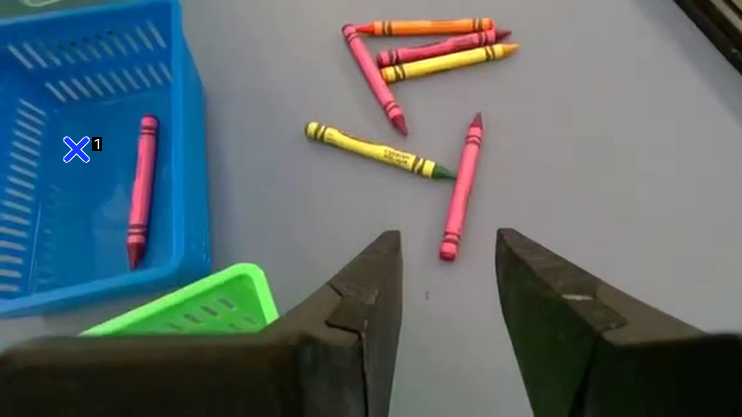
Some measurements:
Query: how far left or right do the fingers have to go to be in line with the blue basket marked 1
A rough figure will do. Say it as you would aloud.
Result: Left: twenty centimetres
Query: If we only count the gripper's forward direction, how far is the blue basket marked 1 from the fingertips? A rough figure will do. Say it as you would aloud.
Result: Fourteen centimetres
